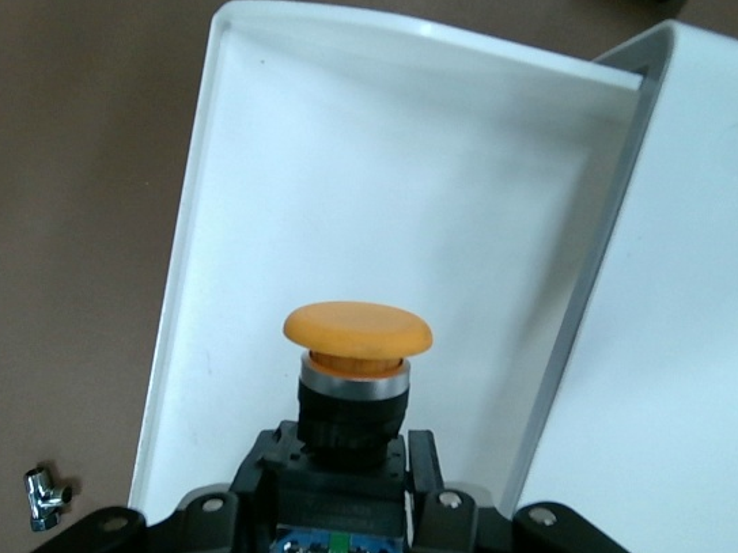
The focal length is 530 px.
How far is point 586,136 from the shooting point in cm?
21.7

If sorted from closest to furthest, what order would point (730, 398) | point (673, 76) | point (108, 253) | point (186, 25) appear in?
point (673, 76), point (730, 398), point (186, 25), point (108, 253)

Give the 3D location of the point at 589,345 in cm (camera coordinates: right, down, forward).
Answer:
(8.2, 2.6, 19.3)

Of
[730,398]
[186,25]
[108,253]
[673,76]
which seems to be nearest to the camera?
[673,76]

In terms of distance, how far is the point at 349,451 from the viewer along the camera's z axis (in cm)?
13.8

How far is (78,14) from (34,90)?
0.07 meters

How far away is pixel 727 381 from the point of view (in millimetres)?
193

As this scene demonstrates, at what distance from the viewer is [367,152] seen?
0.23 metres

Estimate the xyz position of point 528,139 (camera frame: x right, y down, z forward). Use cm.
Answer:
(6.8, -5.9, 22.2)

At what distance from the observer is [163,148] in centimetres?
44.6

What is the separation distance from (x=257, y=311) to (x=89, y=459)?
389mm

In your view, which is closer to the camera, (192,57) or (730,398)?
(730,398)

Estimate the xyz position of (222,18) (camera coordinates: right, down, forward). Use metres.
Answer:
(-0.059, -0.103, 0.208)

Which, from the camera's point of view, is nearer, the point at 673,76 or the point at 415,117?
the point at 673,76

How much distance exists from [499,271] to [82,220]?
0.39 meters

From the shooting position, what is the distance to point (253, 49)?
0.22 meters

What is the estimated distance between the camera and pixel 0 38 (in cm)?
43.2

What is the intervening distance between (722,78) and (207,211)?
0.673ft

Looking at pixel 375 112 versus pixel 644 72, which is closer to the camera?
pixel 644 72

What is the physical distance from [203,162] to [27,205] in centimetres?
32.4

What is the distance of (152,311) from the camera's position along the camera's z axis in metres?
0.48

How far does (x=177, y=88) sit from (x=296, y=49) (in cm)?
26.0

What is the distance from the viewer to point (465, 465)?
0.26m
